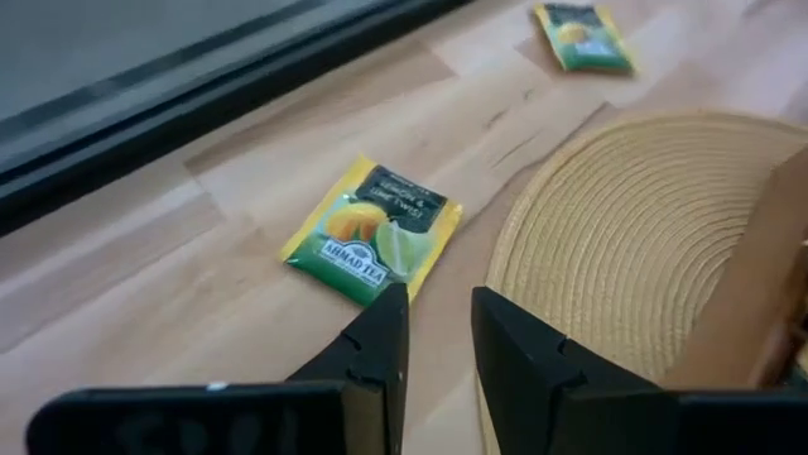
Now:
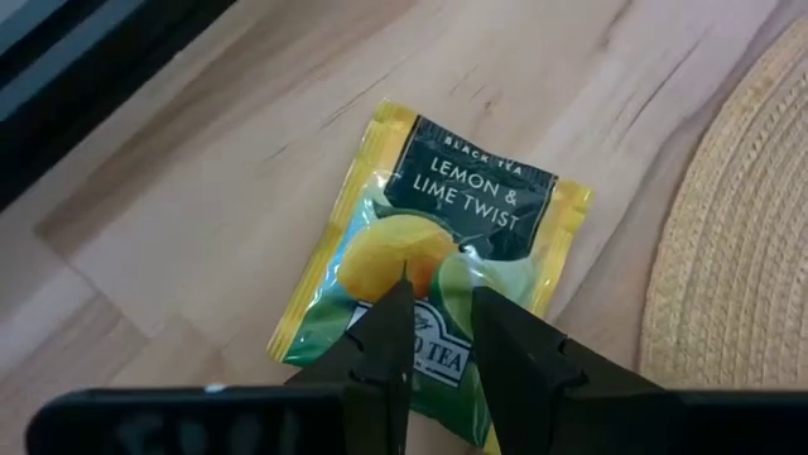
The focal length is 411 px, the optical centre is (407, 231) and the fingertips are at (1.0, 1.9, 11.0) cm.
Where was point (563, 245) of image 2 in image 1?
[448, 230]
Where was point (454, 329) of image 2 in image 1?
[381, 261]
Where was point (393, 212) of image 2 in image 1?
[357, 201]
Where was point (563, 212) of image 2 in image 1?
[448, 215]
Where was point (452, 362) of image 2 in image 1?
[376, 276]
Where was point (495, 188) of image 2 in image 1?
[413, 198]
